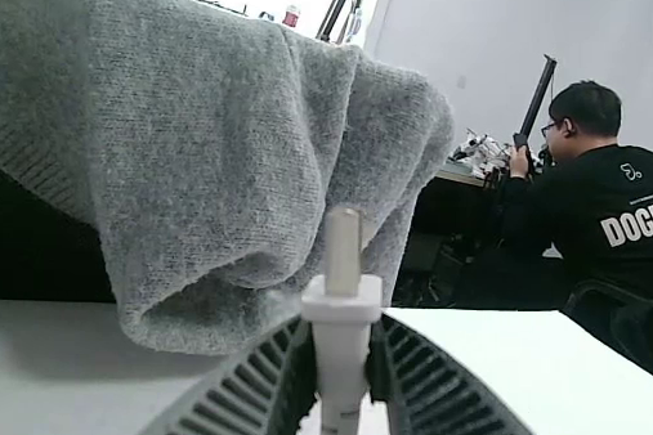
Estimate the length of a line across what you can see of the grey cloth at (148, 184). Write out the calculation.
Real span ≈ 17.9 cm
Opposite edges: (113, 291), (209, 5)
Apparent span = √((209 − 113)² + (291 − 5)²) = 302 px
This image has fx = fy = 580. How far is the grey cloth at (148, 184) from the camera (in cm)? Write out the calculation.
Depth = focal length × real span / apparent span = 580 × 17.9 / 302 = 34.4 cm
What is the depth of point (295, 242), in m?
0.363
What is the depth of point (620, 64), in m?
2.576
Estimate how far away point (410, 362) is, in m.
0.112
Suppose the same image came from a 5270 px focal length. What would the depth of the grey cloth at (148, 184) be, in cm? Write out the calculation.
Depth = focal length × real span / apparent span = 5270 × 17.9 / 302 = 312.4 cm
